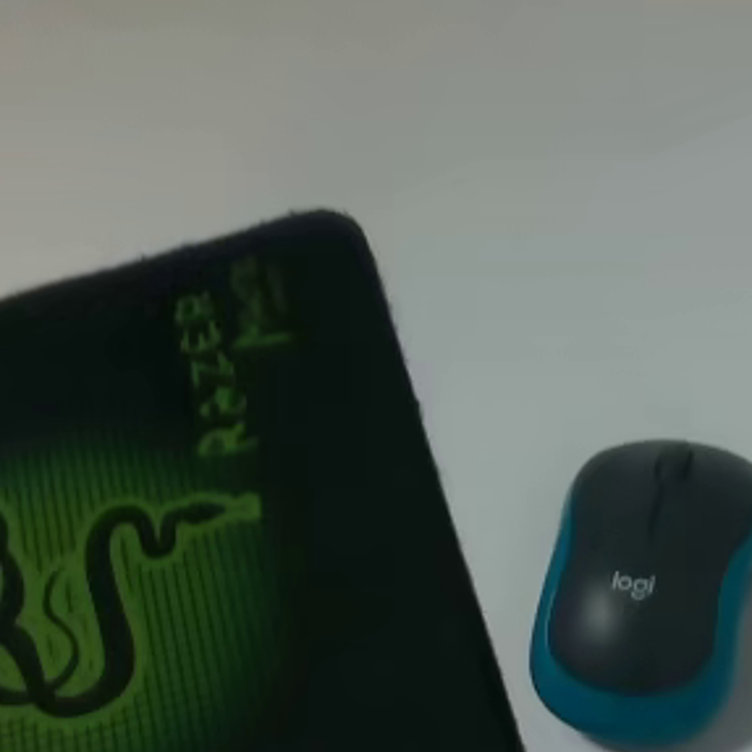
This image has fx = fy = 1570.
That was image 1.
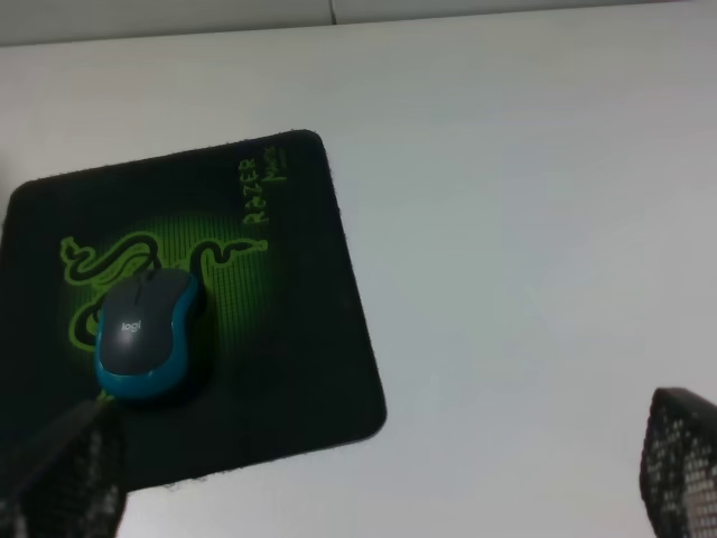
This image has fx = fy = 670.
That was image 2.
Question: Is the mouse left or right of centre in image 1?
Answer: Right

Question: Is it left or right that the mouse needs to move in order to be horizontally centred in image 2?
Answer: Right

